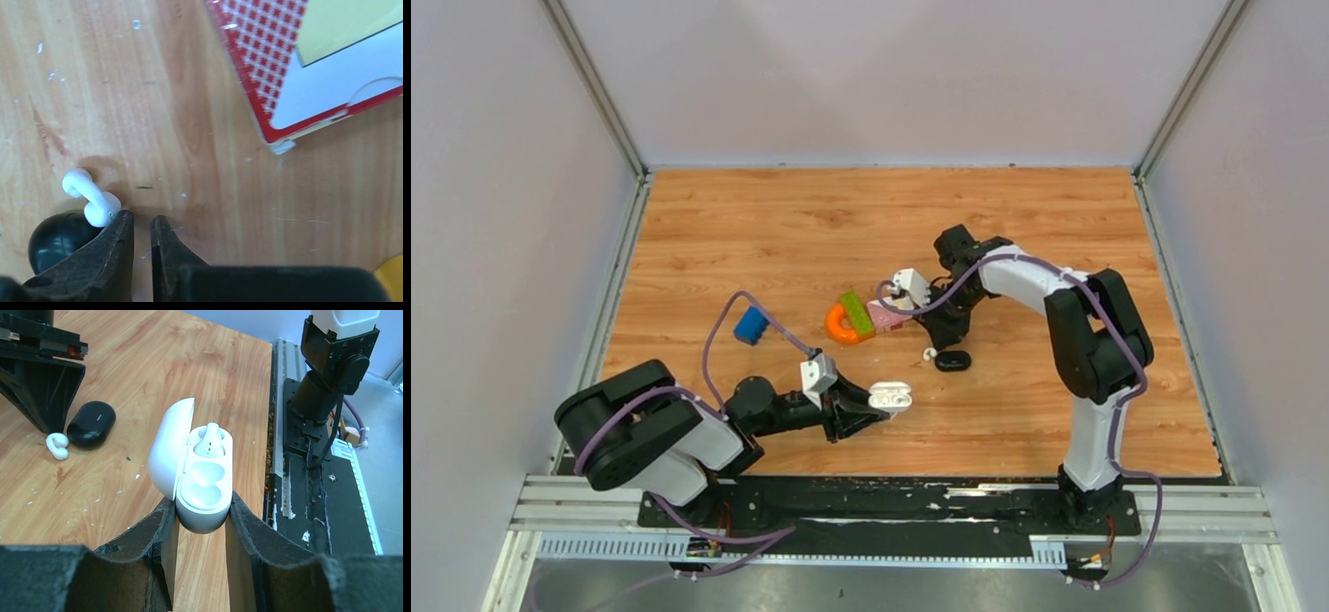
does the tool need to go right to center on the shut black oval case located at column 56, row 241
Reply YES or NO.
Answer: NO
Would the gripper have to move left or right to meet the red-and-white card box located at column 358, row 48? Answer in a sentence.
Answer: I'm going with right.
Find the distance between the shut black oval case located at column 56, row 241 and the camera. Tell me briefly.
Answer: Close to 141 mm.
